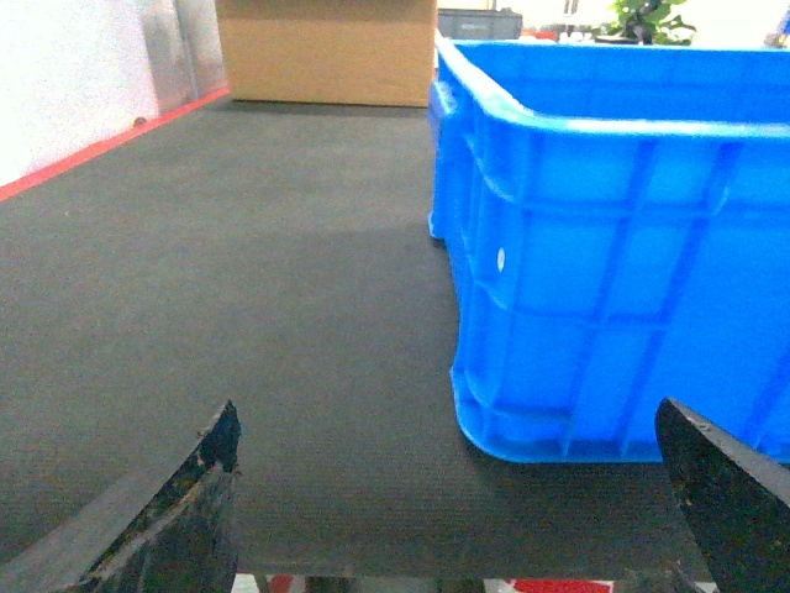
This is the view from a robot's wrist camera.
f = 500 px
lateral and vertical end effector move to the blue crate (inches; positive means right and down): [2.6, -0.3]
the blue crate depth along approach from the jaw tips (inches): 3.8
